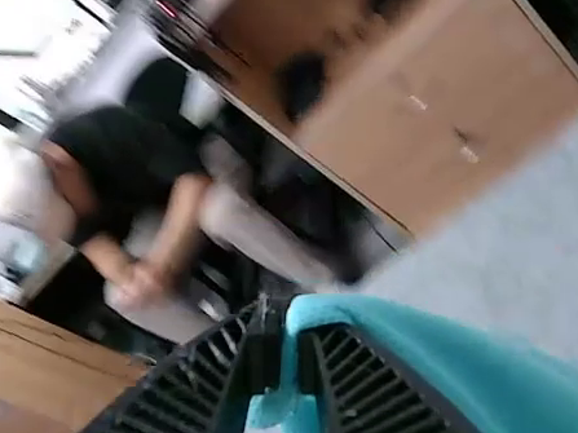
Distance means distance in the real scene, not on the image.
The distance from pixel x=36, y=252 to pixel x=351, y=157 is 5.2ft.
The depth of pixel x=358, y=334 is 0.4ft.
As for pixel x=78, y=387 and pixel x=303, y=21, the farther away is pixel x=78, y=387.
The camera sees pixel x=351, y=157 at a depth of 4.7ft.
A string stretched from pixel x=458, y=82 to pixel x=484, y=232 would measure 2.6ft.
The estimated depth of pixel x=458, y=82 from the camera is 4.2ft.
